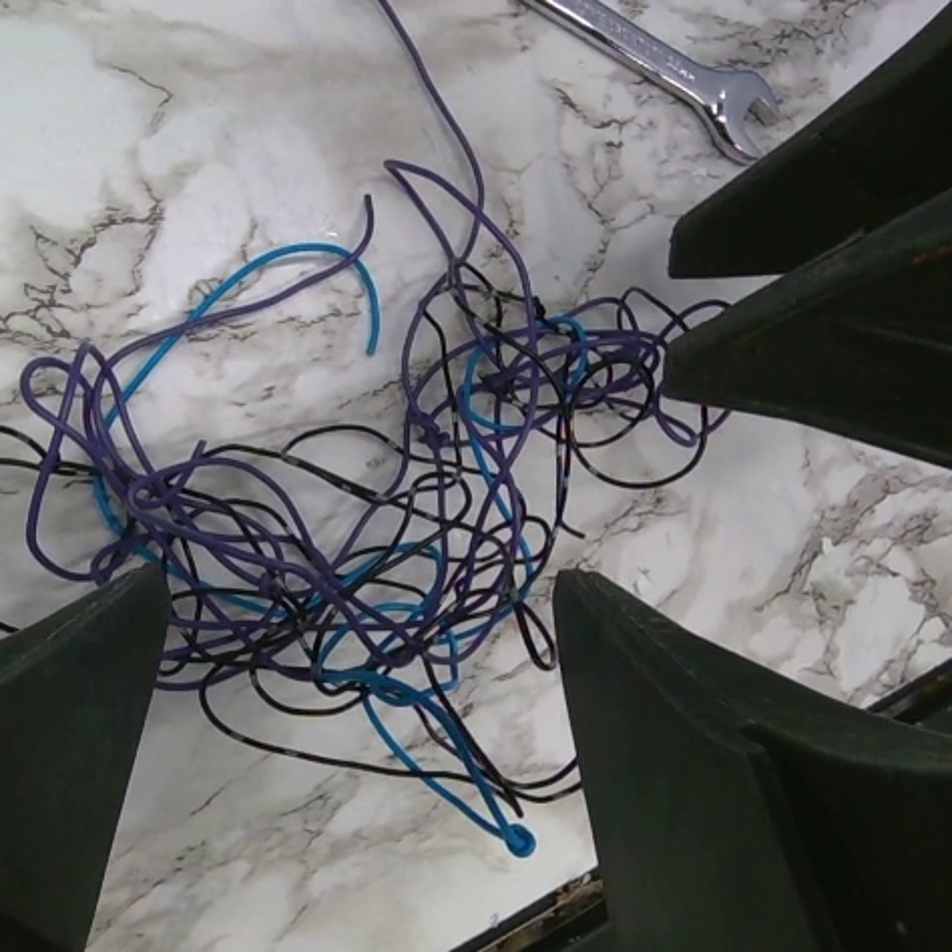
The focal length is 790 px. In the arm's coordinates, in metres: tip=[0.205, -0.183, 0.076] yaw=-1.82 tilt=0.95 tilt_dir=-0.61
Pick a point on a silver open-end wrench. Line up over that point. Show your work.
Silver open-end wrench: pixel (722, 95)
Going straight down, the gripper lands at: (275, 564)
Error right in the image ≈ 0.154 m
Error up in the image ≈ 0.151 m
Image right, in the arm's axes = (cos(yaw), sin(yaw)) = (cos(-1.82), sin(-1.82)) = (-0.247, -0.969)
Image up, in the arm's axes = (-sin(yaw), cos(yaw)) = (0.969, -0.247)
Move = error right · image right + error up · image up = 0.154 · (-0.247, -0.969) + 0.151 · (0.969, -0.247) = (0.108, -0.187) m
Target = tip + move = (0.205, -0.183) + (0.108, -0.187) = (0.313, -0.370) m
Length of the move = √(0.108² + (-0.187)²) = 0.216 m
Lined up before the move (within 0.02 m)? 0.216 ≥ 0.02, so no
